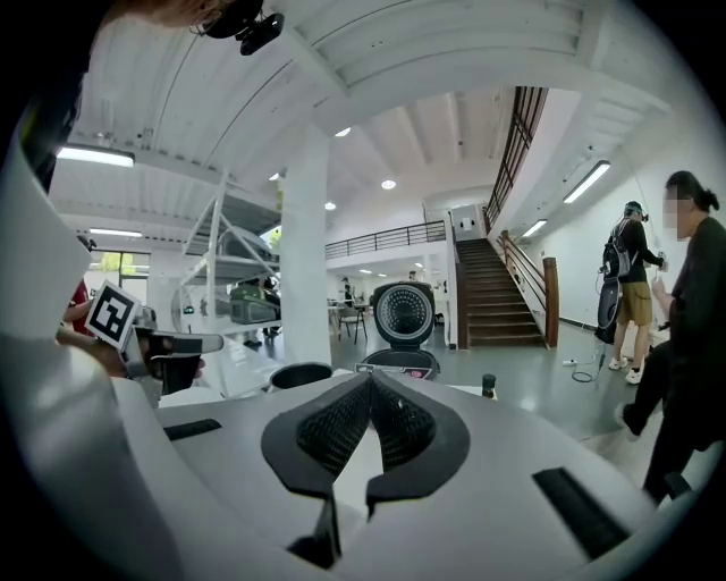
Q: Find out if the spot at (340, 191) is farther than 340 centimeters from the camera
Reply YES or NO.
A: YES
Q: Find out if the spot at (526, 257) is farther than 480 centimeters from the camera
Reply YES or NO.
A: NO
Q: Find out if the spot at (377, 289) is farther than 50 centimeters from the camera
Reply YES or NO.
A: YES
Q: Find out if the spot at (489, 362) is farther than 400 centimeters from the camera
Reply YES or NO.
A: NO
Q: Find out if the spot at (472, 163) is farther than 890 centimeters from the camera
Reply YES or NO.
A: NO
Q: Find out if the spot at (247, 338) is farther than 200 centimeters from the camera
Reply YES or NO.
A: YES
